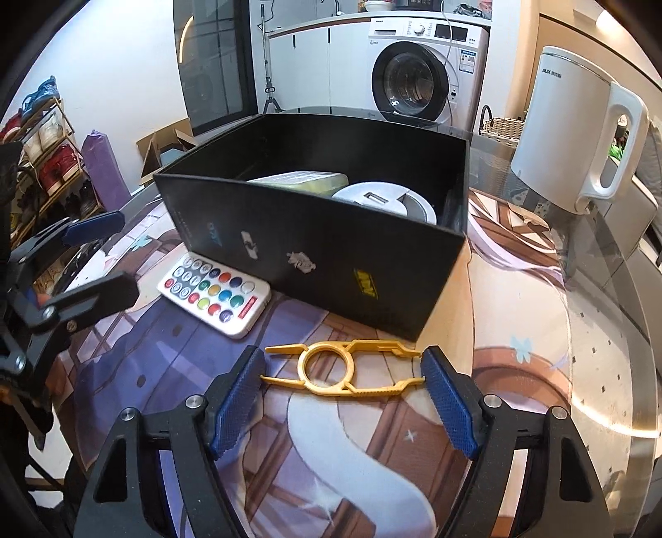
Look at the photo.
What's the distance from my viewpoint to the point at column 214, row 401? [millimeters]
~73 mm

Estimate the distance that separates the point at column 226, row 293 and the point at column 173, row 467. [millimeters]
~107 mm

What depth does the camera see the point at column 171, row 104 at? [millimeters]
~855 mm

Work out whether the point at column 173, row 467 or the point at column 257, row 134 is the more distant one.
the point at column 257, row 134

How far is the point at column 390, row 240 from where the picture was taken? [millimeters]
~87 mm

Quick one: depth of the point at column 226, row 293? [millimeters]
~142 mm

